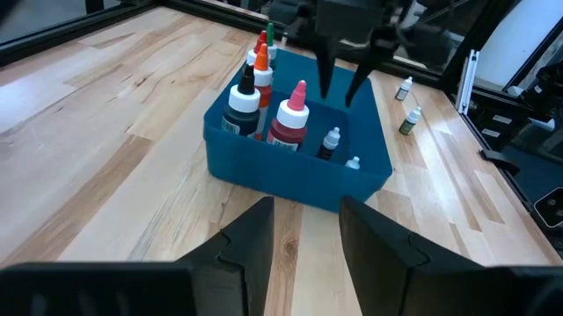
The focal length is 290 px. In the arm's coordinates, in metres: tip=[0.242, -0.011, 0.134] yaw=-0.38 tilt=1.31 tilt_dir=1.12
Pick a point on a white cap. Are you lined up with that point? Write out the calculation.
White cap: pixel (243, 102)
Going straight down, the gripper lands: below the image
Gap right in the image ≈ -0.038 m
Gap up in the image ≈ 0.158 m
Image right, in the arm's axes = (cos(yaw), sin(yaw)) = (cos(-0.38), sin(-0.38)) = (0.929, -0.371)
Image up, in the arm's axes = (-sin(yaw), cos(yaw)) = (0.371, 0.929)
Move = gap right · image right + gap up · image up = -0.038 · (0.929, -0.371) + 0.158 · (0.371, 0.929) = (0.023, 0.161) m
New position = tip + move = (0.242, -0.011) + (0.023, 0.161) = (0.265, 0.150) m
Length of the move = √(0.023² + 0.161²) = 0.163 m
Lined up (within 0.02 m)? 0.163 ≥ 0.02, so no
